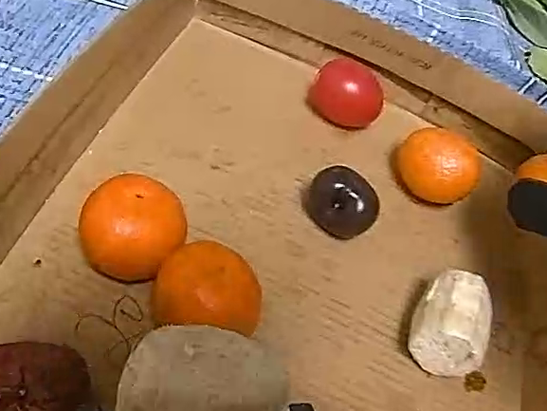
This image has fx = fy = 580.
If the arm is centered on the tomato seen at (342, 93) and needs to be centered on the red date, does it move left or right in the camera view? left
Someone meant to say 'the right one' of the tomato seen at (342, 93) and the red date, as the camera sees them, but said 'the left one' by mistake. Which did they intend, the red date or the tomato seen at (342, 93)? the tomato
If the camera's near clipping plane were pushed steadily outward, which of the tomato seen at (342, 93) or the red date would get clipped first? the red date
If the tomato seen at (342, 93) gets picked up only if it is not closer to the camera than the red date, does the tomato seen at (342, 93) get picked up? yes
